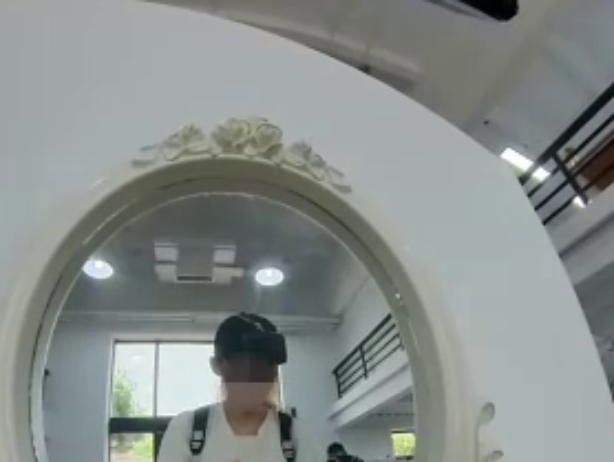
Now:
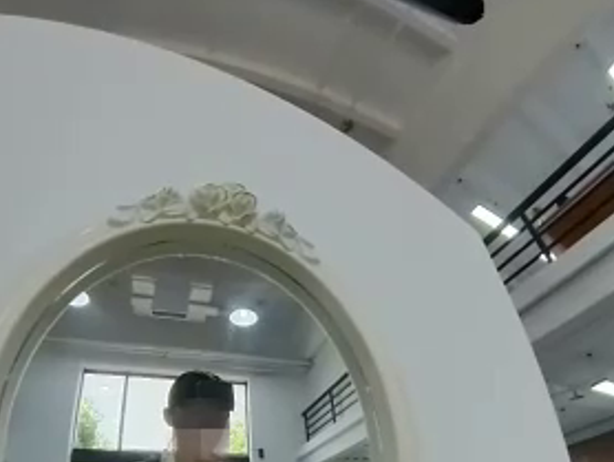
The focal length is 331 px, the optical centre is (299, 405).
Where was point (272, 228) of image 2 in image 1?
[299, 158]
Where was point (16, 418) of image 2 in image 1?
[52, 363]
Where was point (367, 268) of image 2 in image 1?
[401, 200]
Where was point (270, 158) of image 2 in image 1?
[290, 96]
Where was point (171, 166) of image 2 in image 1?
[189, 109]
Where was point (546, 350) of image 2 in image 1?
[586, 295]
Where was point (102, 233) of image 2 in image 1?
[126, 174]
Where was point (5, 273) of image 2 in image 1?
[30, 222]
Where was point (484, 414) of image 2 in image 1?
[529, 350]
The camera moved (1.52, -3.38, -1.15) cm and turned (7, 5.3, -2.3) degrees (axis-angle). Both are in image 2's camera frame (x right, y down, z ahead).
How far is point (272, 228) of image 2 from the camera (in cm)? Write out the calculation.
Same point in image 1: (299, 158)
Lens distortion: too large to triangulate
Depth ≈ 46.2 cm
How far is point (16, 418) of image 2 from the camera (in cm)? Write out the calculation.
Same point in image 1: (52, 363)
Lens distortion: too large to triangulate
Depth ≈ 28.8 cm
